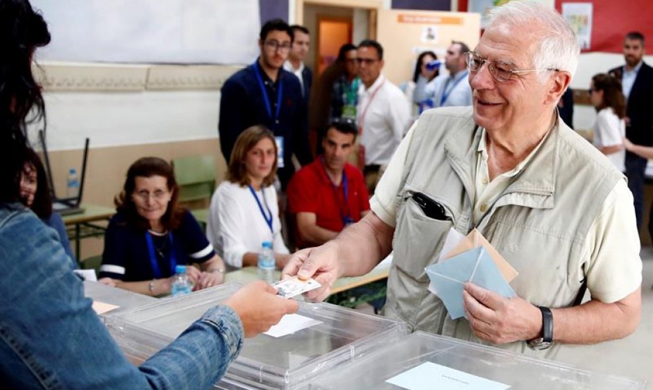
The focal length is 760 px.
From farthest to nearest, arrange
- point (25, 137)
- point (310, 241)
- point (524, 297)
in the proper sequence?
point (310, 241) → point (524, 297) → point (25, 137)

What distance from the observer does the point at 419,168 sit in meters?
2.00

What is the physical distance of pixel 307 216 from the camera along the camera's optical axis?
4.72m

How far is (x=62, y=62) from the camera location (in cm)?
554

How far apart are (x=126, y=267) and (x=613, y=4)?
8.02 meters

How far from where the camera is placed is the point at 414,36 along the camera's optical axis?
976cm

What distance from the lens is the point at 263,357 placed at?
149cm

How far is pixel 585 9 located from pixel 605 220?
887 centimetres

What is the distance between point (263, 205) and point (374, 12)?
19.1 feet

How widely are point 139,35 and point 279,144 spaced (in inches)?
64.6

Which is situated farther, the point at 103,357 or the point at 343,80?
the point at 343,80

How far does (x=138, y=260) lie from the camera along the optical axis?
3.51 m

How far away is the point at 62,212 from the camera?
4859mm

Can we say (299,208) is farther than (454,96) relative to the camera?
No

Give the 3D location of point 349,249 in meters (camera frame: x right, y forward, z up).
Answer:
(0.06, 2.06, -0.15)

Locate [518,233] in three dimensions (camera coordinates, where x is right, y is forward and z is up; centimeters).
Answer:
(45, 180, -9)

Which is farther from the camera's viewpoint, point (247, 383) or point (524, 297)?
point (524, 297)

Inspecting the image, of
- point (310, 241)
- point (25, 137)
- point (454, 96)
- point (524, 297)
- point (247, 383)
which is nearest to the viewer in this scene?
point (25, 137)

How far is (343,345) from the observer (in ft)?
5.05

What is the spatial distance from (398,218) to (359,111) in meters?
4.82

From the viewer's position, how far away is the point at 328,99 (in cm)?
771

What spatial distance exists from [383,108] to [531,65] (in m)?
4.77

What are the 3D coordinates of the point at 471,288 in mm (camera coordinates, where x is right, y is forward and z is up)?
(327, 1706, -211)
